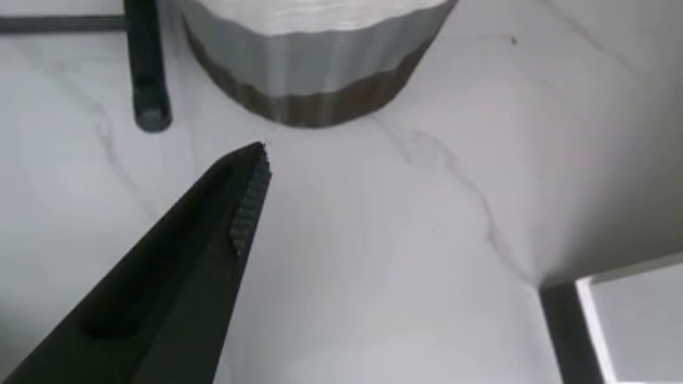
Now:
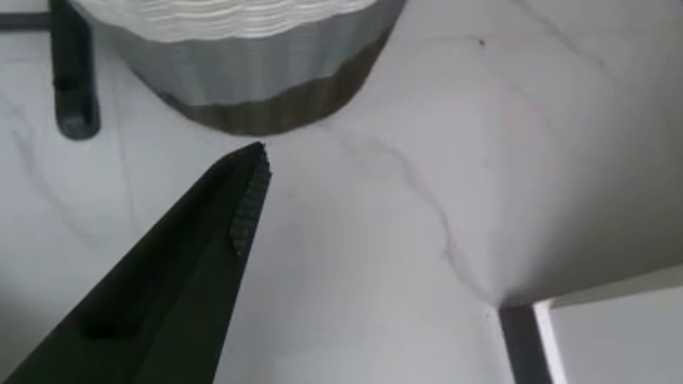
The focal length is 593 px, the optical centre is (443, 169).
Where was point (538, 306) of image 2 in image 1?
[579, 283]
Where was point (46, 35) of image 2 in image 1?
[123, 36]
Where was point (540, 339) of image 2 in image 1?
[582, 313]
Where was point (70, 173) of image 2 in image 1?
[146, 163]
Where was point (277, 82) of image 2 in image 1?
[350, 74]
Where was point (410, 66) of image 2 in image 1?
[450, 63]
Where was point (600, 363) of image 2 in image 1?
[642, 331]
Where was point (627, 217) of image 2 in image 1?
[652, 204]
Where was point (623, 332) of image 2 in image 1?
[666, 299]
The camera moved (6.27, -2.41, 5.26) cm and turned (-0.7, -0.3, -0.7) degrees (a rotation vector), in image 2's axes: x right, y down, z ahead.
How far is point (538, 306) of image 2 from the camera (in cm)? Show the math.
Same point in image 1: (579, 283)
Lens distortion: small
Corrected for the turn = (579, 283) rotated by (0.7, 0.3, 0.7) degrees = (581, 277)
Shift in x = 581 - 538 = 43 px
Pixels from centre = 581 - 443 = 138 px
Depth = (focal length * move right - pixels from centre * move ahead) / shift = (593 * 6.27 - 138 * 5.26) / 43 = (3718.11 - 725.88) / 43 = 2992.23 / 43 = 69.6 cm
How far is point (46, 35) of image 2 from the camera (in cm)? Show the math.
Same point in image 1: (123, 36)
Lens distortion: small
Corrected for the turn = (123, 36) rotated by (0.7, 0.3, 0.7) degrees = (128, 25)
Shift in x = 128 - 46 = 82 px
Pixels from centre = 128 - 443 = -315 px
Depth = (focal length * move right - pixels from centre * move ahead) / shift = (593 * 6.27 - (-315) * 5.26) / 82 = (3718.11 - (-1656.9)) / 82 = 5375.01 / 82 = 65.5 cm
